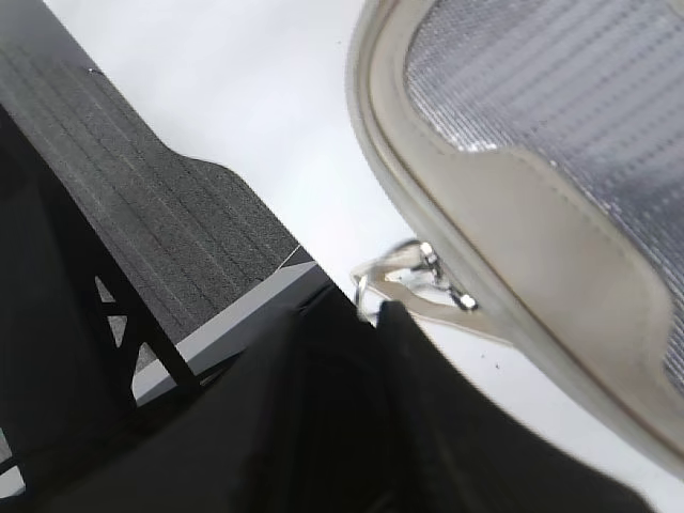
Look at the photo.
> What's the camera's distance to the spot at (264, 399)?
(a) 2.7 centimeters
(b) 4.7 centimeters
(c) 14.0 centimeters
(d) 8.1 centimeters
(d) 8.1 centimeters
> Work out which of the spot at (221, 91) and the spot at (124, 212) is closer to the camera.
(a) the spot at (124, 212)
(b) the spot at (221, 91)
(b) the spot at (221, 91)
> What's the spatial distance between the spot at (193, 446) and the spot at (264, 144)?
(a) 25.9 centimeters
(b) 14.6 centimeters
(a) 25.9 centimeters
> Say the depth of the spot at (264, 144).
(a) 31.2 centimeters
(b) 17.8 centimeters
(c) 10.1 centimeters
(a) 31.2 centimeters
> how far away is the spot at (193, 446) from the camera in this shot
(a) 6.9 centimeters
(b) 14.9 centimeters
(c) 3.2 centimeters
(a) 6.9 centimeters
